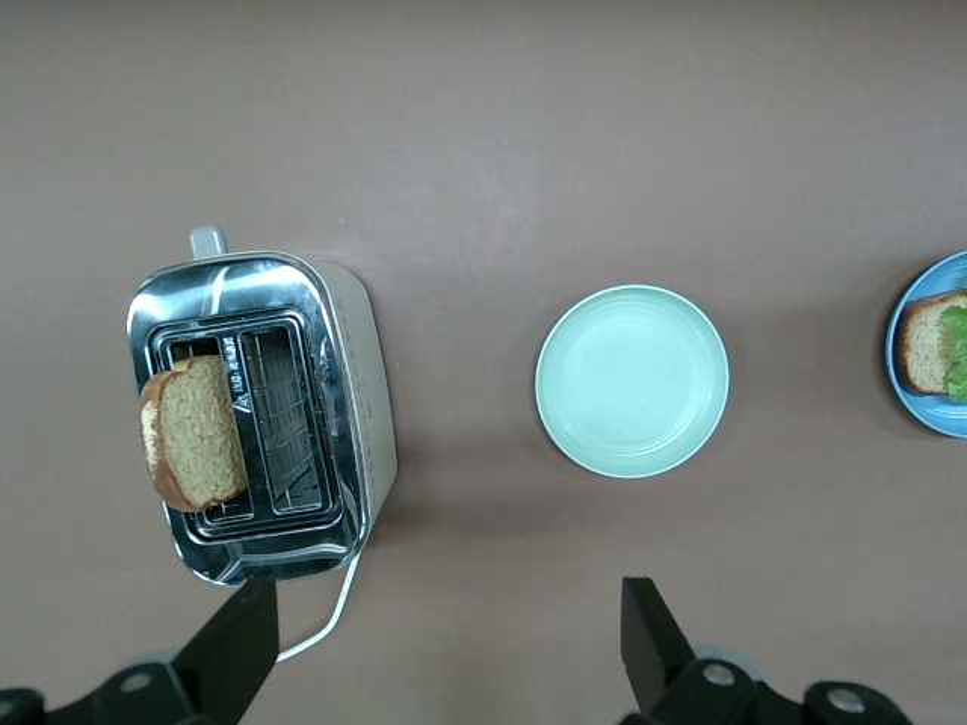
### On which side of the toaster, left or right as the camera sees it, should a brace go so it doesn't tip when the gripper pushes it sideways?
Left

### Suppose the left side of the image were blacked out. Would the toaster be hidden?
Yes

